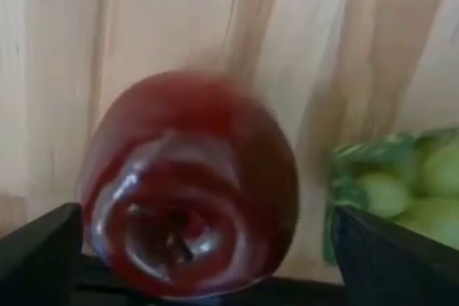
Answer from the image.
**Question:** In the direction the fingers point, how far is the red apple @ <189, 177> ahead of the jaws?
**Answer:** 0.041 m

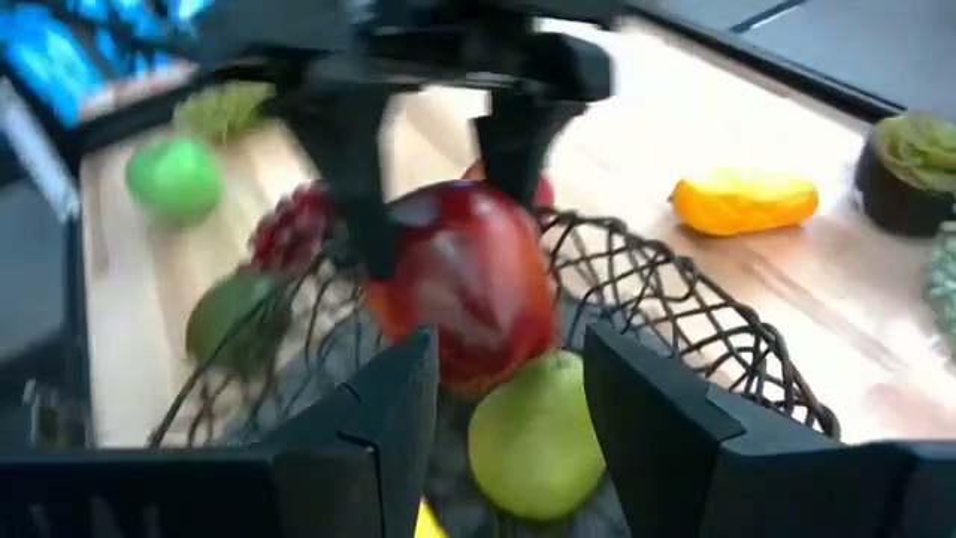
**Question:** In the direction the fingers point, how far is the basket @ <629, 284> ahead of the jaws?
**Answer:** 0.268 m

